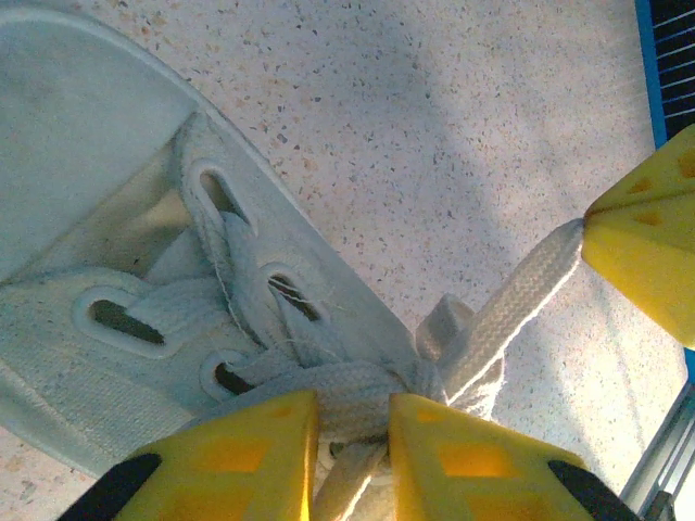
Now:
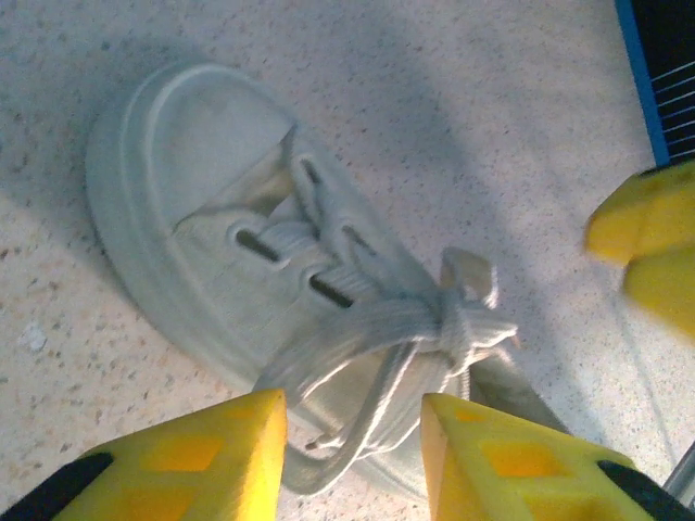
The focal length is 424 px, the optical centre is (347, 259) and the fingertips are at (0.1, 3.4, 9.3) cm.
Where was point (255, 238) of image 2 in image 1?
[122, 312]
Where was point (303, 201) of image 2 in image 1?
[203, 245]
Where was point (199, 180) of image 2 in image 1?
[11, 228]
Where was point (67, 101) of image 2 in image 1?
out of view
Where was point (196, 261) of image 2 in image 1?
[20, 356]
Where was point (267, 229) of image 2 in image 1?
[143, 298]
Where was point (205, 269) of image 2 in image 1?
[39, 367]
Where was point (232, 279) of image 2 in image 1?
[87, 378]
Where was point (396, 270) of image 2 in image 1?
[353, 344]
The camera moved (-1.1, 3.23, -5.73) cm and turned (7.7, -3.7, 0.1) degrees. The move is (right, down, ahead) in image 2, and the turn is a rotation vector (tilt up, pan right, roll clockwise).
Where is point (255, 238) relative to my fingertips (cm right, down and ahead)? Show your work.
Match in image 1: (122, 312)
Lens distortion: small
Corrected for the turn = (122, 312) rotated by (-7.7, 3.7, -0.1) degrees = (151, 369)
Shift in y = 369 − 238 = 131 px
Pixels from centre = 369 − 259 = 110 px
Depth = (focal length × move down − pixels from centre × move ahead) / shift = (424 × 3.23 − 110 × (-5.73)) / 131 = (1369.52 − (-630.3)) / 131 = 1999.82 / 131 = 15.3 cm
Right of the camera = (x − centre x) × depth / focal length = (255 − 347) × 15.3 / 424 = -3.3 cm
Down from the camera = (y − centre y) × depth / focal length = (238 − 259) × 15.3 / 424 = -0.8 cm
From the fingertips = (right, down, depth) − fingertips = (-3.3, -0.8, 15.3) − (0.1, 3.4, 9.3) = (-3.4, -4.2, 6.0) cm
Between the fingers? no
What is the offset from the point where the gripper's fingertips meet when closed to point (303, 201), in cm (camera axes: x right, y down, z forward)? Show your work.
Match in image 1: (203, 245)
Lens distortion: small
Corrected for the turn = (203, 245) rotated by (-7.7, 3.7, -0.1) degrees = (232, 302)
Shift in y = 302 − 201 = 101 px
Pixels from centre = 302 − 259 = 43 px
Depth = (focal length × move down − pixels from centre × move ahead) / shift = (424 × 3.23 − 43 × (-5.73)) / 101 = (1369.52 − (-246.39)) / 101 = 1615.91 / 101 = 16.0 cm
Right of the camera = (x − centre x) × depth / focal length = (303 − 347) × 16.0 / 424 = -1.7 cm
Down from the camera = (y − centre y) × depth / focal length = (201 − 259) × 16.0 / 424 = -2.2 cm
From the fingertips = (right, down, depth) − fingertips = (-1.7, -2.2, 16.0) − (0.1, 3.4, 9.3) = (-1.8, -5.6, 6.7) cm
Between the fingers? no
